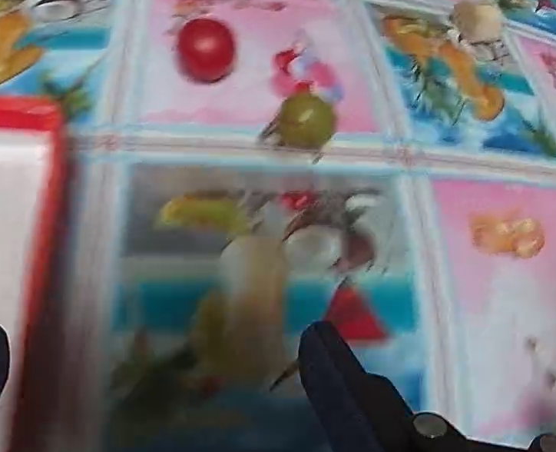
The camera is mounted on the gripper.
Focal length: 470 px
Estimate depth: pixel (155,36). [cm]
23.8
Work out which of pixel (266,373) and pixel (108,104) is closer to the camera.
pixel (266,373)
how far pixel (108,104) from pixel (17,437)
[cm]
15.4
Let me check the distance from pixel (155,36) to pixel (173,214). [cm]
11.4
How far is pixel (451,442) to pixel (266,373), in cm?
9.6
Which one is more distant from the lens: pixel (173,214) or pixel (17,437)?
pixel (173,214)
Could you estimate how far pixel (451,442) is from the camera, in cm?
7.7
